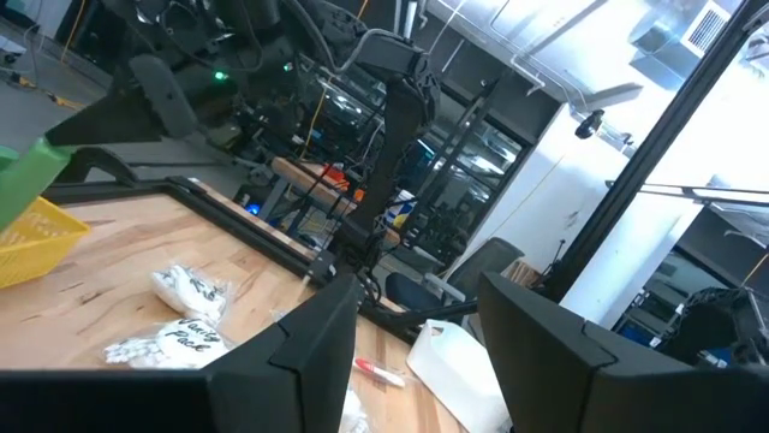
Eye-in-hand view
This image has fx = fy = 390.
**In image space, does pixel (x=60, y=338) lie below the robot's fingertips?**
Yes.

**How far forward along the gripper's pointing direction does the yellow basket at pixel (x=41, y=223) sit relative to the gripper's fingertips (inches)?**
It's 9.7 inches.

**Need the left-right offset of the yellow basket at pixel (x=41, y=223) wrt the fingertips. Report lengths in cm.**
It's 34.2 centimeters to the left.

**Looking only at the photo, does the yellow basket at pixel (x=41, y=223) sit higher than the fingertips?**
Yes.

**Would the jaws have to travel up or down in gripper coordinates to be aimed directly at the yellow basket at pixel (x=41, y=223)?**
Move down.

